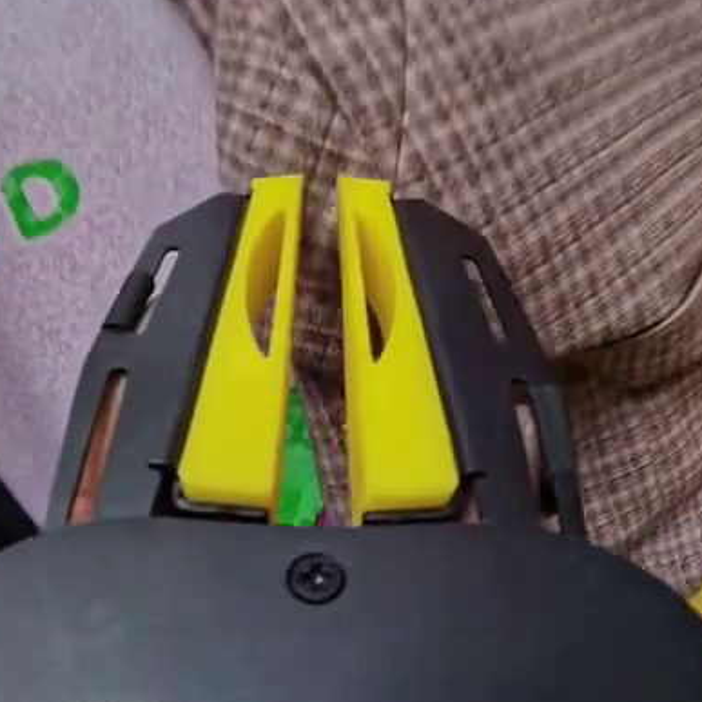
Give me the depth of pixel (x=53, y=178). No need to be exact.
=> It's about 21 centimeters away.
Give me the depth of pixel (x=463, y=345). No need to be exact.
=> It's about 9 centimeters away.
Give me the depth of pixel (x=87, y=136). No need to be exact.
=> It's about 20 centimeters away.
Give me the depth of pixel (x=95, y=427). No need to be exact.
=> It's about 7 centimeters away.
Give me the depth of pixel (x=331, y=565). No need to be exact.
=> It's about 6 centimeters away.
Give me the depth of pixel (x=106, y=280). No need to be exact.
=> It's about 22 centimeters away.
